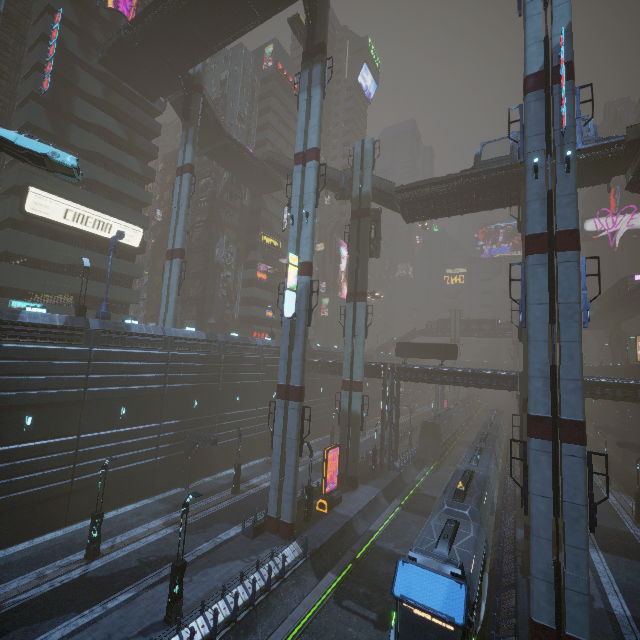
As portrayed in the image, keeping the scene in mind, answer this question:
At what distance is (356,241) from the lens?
1334 inches

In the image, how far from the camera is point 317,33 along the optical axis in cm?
2589

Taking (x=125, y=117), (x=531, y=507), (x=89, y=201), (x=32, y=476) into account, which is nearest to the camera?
(x=531, y=507)

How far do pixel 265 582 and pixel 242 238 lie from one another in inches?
1818

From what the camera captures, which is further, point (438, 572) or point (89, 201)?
point (89, 201)

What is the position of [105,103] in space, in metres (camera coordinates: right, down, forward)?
(-23.29, -23.51, 34.75)

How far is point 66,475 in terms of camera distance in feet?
69.9

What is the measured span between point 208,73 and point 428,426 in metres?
66.1

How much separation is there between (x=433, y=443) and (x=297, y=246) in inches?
1256

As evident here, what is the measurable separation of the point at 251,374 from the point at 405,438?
29156 mm

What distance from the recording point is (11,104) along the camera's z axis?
31.9m

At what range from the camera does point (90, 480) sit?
886 inches

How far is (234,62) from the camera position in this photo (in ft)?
168

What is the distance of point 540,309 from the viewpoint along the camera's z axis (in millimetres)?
15742

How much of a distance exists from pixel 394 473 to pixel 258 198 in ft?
147

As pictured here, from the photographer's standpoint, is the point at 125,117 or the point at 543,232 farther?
the point at 125,117

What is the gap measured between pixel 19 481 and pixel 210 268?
3324 centimetres

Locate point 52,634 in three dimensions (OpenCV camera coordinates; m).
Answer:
(-11.32, 13.31, 13.54)

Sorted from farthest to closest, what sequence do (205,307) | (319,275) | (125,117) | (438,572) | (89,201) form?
(319,275) > (205,307) > (125,117) > (89,201) > (438,572)

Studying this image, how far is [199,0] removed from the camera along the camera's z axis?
2672cm

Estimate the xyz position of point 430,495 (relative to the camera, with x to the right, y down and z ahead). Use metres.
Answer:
(11.36, 18.05, 32.91)

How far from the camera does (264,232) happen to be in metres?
53.5
